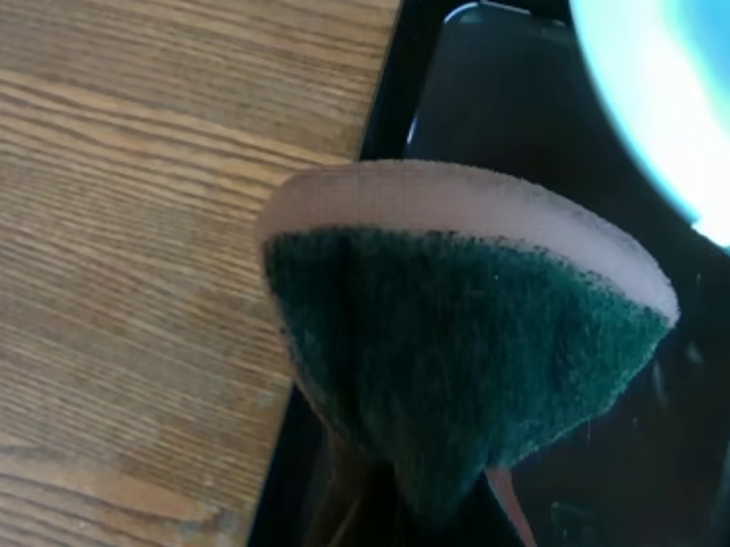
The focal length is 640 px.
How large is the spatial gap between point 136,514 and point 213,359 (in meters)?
0.077

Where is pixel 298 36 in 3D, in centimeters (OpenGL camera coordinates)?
(-2.9, 10.6, -28.8)

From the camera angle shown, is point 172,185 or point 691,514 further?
point 172,185

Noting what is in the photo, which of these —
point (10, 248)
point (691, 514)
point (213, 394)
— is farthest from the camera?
point (10, 248)

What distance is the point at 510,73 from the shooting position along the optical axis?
265mm

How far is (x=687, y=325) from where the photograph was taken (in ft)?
0.811

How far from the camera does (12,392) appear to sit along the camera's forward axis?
12.07 inches

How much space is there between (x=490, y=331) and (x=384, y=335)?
0.013 meters

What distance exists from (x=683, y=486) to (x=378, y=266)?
230mm

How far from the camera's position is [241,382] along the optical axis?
285mm

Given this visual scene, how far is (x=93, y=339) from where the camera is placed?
30.0 centimetres

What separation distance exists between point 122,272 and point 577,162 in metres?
0.205

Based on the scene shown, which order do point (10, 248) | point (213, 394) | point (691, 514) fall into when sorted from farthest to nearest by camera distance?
point (10, 248) > point (213, 394) > point (691, 514)

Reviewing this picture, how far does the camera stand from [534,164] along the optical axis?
0.859 feet

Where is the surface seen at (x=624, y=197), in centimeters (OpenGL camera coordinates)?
(10.7, 3.1, -25.4)

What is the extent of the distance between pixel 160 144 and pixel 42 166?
5.8 centimetres

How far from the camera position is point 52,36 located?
0.311m

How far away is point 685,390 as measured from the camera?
9.70 inches

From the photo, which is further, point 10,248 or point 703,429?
point 10,248

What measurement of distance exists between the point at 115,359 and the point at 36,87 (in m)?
0.132

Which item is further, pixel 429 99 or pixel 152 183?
pixel 152 183

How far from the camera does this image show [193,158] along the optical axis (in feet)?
0.966

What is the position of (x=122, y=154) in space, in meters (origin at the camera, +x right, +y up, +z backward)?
(-0.109, 0.054, -0.301)
